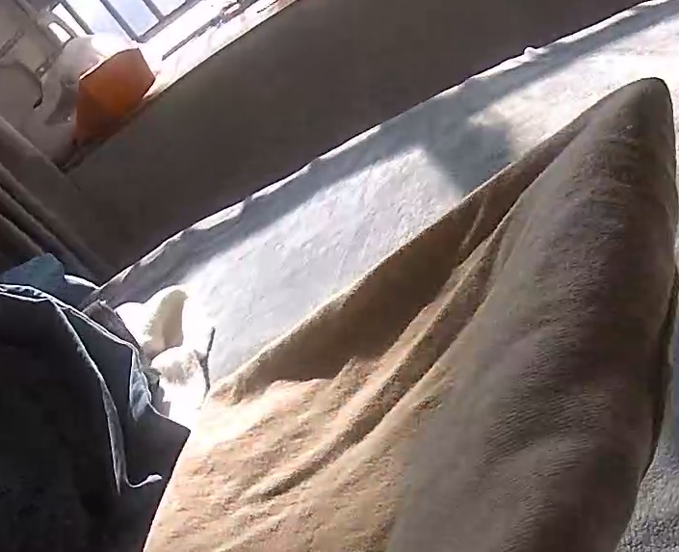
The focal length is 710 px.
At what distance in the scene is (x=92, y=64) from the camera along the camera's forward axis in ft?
6.983

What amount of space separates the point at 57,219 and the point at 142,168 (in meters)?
0.269

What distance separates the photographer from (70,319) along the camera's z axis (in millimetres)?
730

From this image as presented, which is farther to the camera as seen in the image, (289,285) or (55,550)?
(289,285)

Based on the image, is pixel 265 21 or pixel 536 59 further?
pixel 265 21

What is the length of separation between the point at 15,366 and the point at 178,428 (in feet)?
0.722

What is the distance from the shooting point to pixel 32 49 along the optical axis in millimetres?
2402

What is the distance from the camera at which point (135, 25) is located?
2418 mm

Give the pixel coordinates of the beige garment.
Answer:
(520,416)

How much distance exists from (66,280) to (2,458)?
0.637m

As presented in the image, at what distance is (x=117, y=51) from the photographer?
1952 millimetres

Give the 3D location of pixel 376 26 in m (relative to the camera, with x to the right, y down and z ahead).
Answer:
(0.069, -0.575, 1.580)

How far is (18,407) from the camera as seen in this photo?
2.306 ft

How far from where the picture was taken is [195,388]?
29.05 inches

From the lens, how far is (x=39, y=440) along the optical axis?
68.6 cm

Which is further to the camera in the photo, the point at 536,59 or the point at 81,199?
the point at 81,199

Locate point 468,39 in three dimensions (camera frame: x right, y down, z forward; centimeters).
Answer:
(27.2, -54.3, 154.9)

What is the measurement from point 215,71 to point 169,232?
497 millimetres
